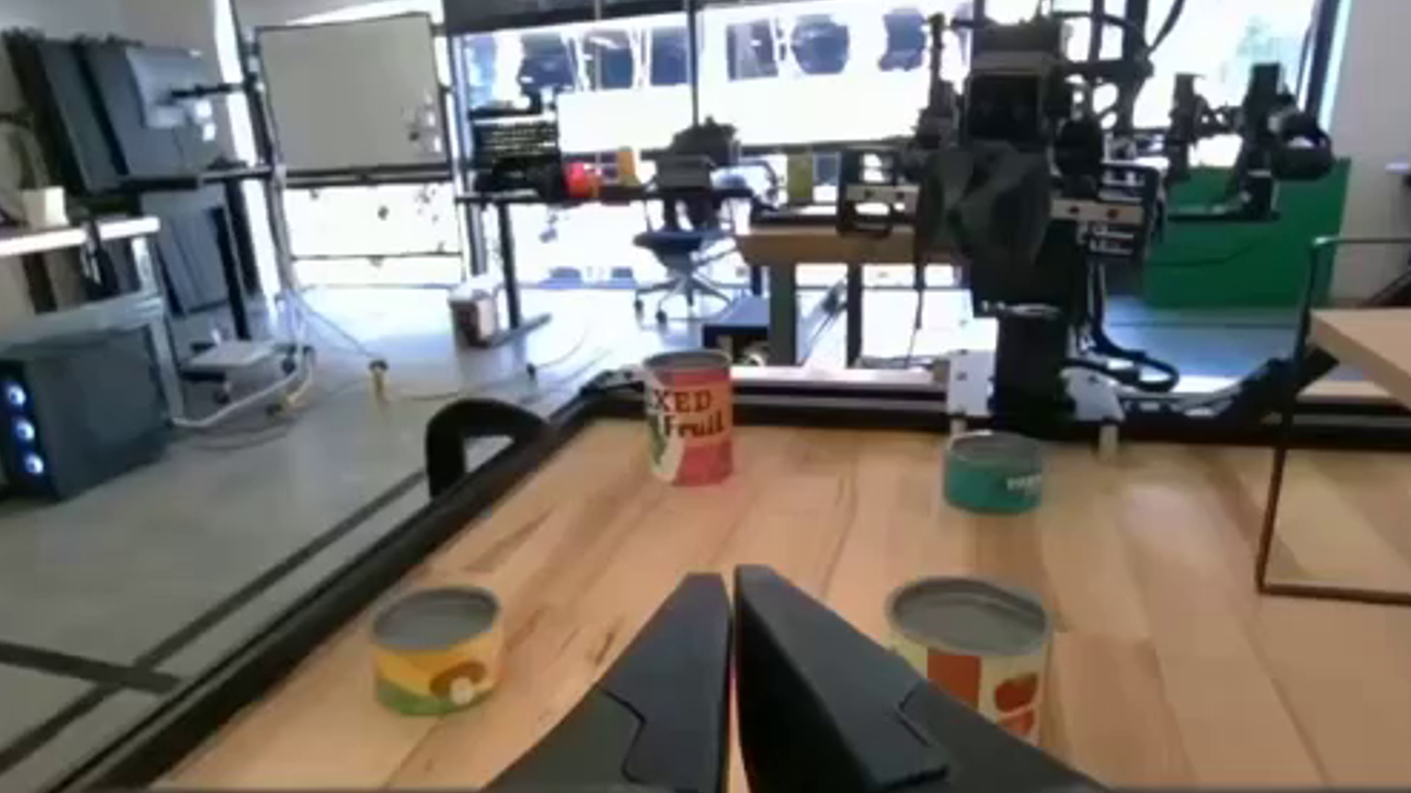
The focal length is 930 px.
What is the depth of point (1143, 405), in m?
0.707
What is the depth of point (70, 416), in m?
3.076
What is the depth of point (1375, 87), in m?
3.725
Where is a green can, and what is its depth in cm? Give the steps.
Position in the image: (994, 456)
Edges: (945, 473), (1043, 473)
Span in pixels = 1043 - 945 = 98 px
Actual span ≈ 5.9 cm
Distance = focal length · actual span / span in pixels = 930 · 5.9 / 98 = 56.0 cm
